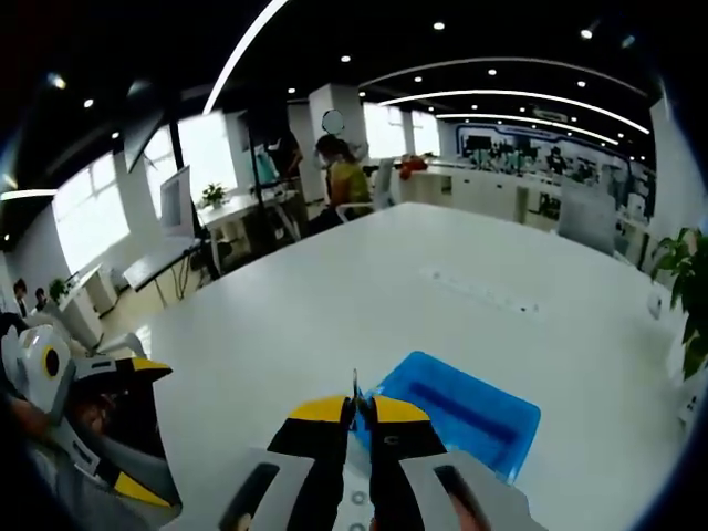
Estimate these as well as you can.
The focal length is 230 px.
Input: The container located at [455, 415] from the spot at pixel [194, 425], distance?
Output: ~34.6 centimeters.
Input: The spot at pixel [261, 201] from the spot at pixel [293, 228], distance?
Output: ~75.1 centimeters.
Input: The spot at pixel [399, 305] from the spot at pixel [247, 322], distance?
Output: ~29.6 centimeters.
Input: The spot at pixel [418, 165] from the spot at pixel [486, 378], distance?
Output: ~301.8 centimeters.
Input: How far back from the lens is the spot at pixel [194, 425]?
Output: ~22.4 centimeters.
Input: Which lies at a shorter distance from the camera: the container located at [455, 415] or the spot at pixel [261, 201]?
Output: The container located at [455, 415].
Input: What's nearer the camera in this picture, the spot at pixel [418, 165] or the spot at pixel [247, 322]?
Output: The spot at pixel [247, 322].
